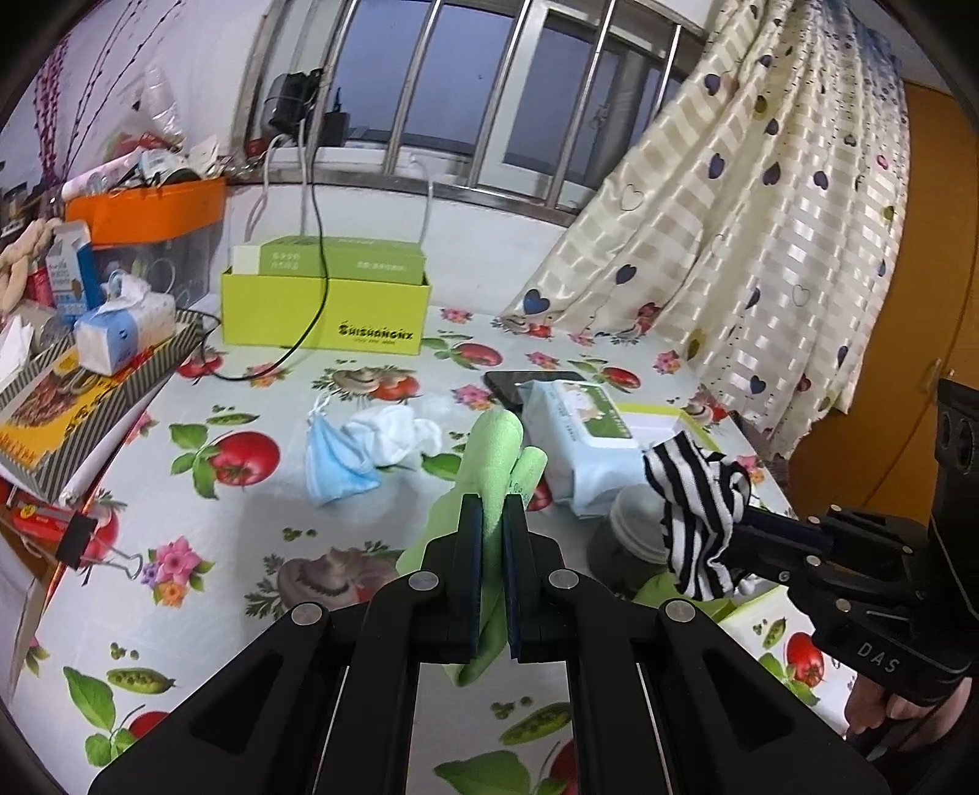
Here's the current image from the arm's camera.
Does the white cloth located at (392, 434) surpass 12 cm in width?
No
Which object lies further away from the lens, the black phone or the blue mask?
black phone
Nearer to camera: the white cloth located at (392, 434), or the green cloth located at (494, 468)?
green cloth
